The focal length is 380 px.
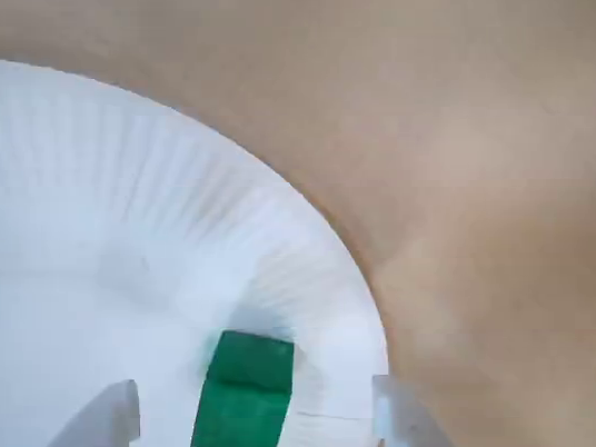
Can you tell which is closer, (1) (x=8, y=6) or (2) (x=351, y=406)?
(1) (x=8, y=6)

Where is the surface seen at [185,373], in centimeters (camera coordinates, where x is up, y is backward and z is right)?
(-5.3, -13.2, -4.0)

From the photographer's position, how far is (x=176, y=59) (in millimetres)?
100

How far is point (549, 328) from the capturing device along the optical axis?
0.14 m

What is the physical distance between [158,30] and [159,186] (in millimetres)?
39

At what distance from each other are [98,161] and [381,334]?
104 millimetres

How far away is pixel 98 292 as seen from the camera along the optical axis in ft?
0.39

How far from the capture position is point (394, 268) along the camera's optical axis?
0.13 metres

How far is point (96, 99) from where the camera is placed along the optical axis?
0.323 ft

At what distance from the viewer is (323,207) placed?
0.384 feet

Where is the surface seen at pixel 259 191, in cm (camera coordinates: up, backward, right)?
(0.9, -11.2, -1.1)

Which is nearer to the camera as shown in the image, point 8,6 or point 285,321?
point 8,6

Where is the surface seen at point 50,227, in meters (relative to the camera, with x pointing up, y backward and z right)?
(-0.001, -0.108, -0.071)

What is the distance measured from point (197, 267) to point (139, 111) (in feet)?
0.16

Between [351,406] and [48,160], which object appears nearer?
[48,160]

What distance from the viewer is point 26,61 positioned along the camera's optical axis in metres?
0.10

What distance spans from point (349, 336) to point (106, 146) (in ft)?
0.32

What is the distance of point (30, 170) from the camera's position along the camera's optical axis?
10.2cm

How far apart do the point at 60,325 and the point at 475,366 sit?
14.6 centimetres

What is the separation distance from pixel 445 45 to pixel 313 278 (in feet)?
0.24

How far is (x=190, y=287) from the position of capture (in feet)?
0.40
